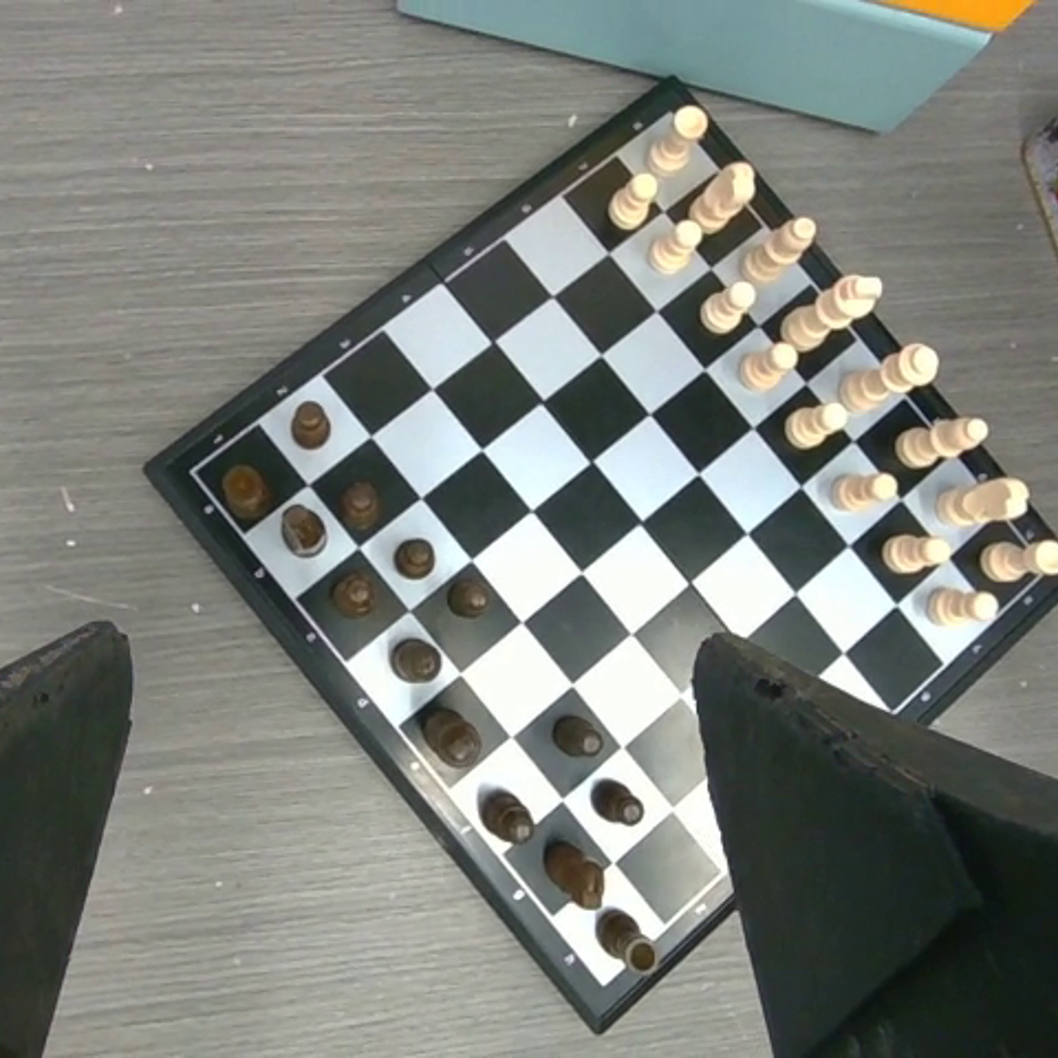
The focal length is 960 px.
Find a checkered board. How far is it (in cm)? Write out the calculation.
Location: (565, 446)
Opposite edges: (368, 753), (887, 335)
Apparent size = sqrt((887 - 368)^2 + (753 - 335)^2) = 666 px
Physical size ≈ 28.1 cm
Distance from the camera = focal length * physical size / apparent size = 960 * 28.1 / 666 = 40.5 cm
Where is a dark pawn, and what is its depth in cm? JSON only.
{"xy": [505, 816], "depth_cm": 33.2}
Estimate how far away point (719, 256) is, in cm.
40.3
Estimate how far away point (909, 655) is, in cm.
39.1
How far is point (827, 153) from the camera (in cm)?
43.2
